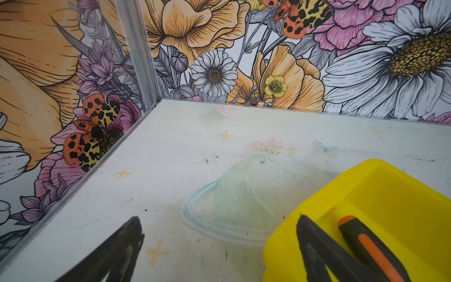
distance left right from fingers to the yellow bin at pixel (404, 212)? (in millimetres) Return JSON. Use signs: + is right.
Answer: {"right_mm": 202}
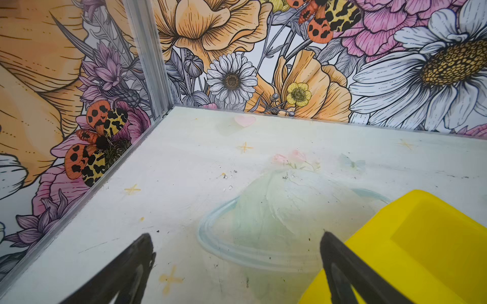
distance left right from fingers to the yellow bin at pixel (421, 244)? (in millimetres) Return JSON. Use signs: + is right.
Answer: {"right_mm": 199}
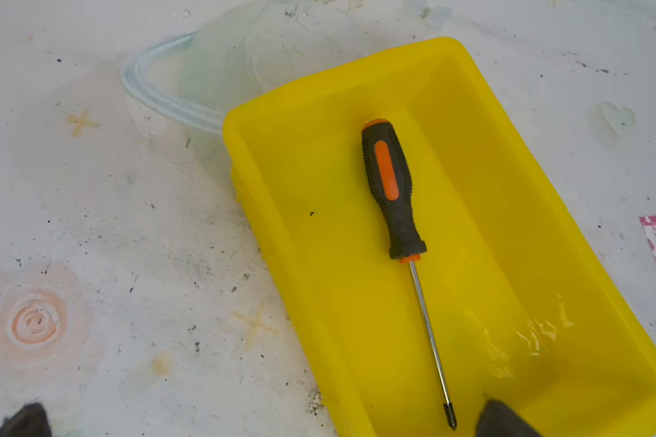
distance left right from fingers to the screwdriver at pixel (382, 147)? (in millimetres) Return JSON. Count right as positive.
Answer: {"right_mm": 84}
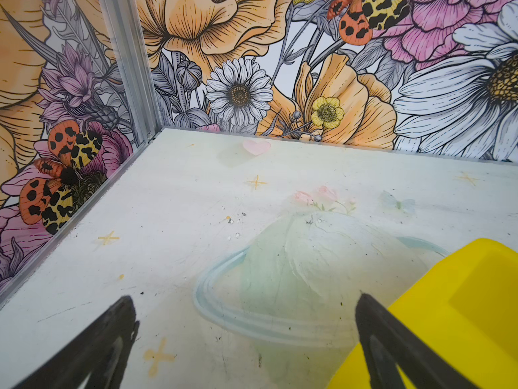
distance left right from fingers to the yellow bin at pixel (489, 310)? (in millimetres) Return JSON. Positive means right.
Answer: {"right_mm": 199}
